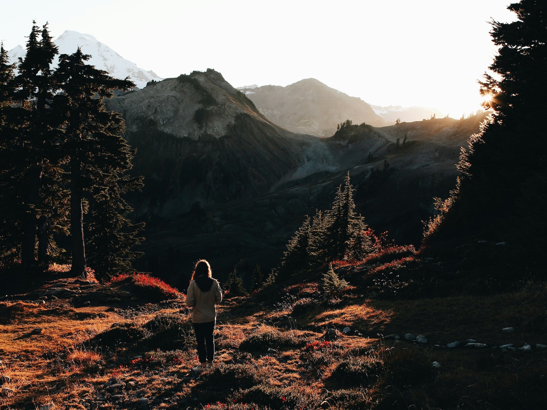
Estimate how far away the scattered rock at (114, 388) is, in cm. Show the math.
Endpoints: (106, 388), (125, 385)
Actual span ~ 36.8 cm
Apparent span = sqrt((125 - 106)**2 + (388 - 385)**2) = 19 px
Focal length ~ 330 px
Depth = focal length * actual span / apparent span = 330 * 36.8 / 19 = 639.2 cm
